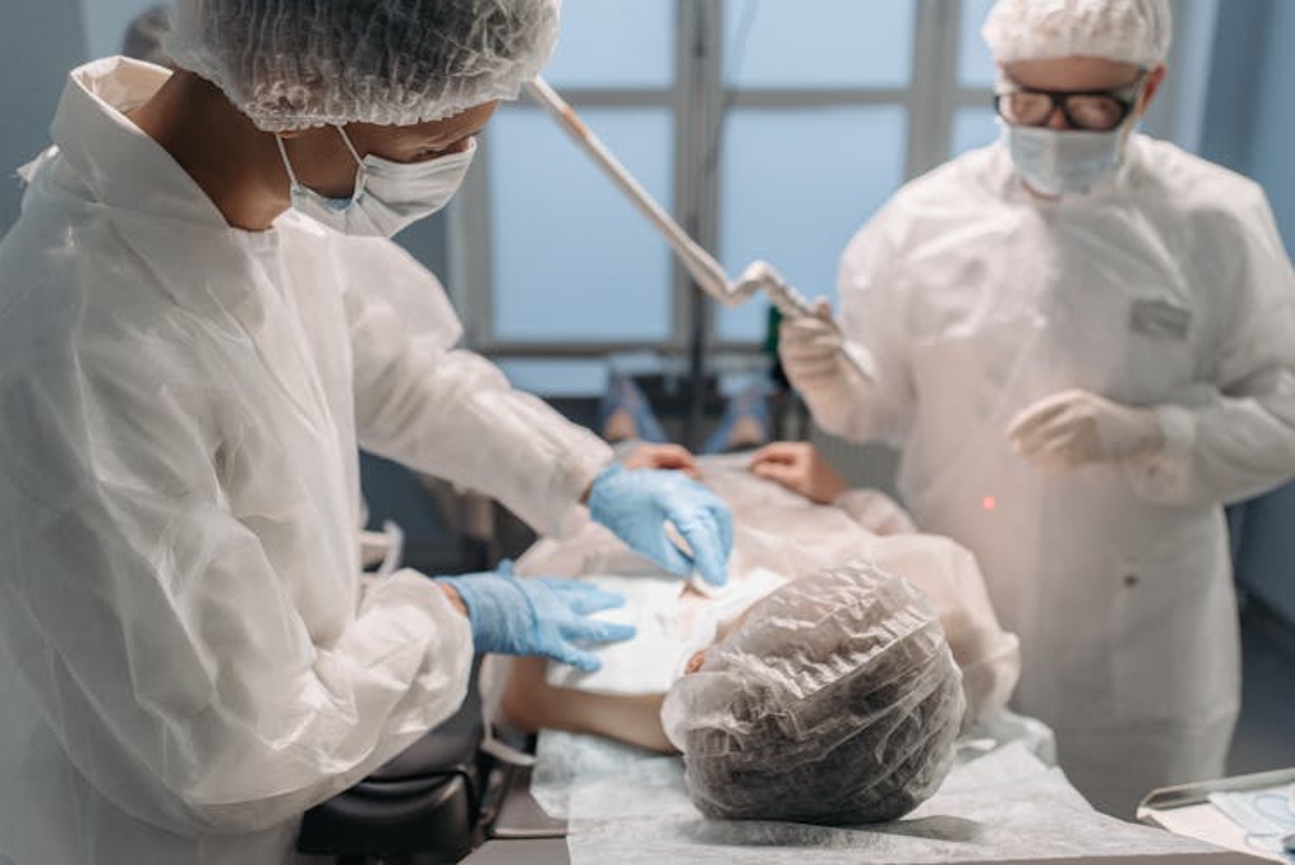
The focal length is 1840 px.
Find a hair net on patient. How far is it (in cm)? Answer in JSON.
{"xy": [821, 703], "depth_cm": 131.3}
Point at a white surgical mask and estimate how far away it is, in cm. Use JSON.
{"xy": [384, 192], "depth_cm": 141.4}
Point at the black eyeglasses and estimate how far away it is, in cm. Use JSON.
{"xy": [1069, 106], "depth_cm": 179.8}
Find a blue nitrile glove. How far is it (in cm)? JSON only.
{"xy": [537, 615], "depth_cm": 161.5}
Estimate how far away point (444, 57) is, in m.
1.328
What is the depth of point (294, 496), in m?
1.445
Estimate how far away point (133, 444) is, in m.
1.310
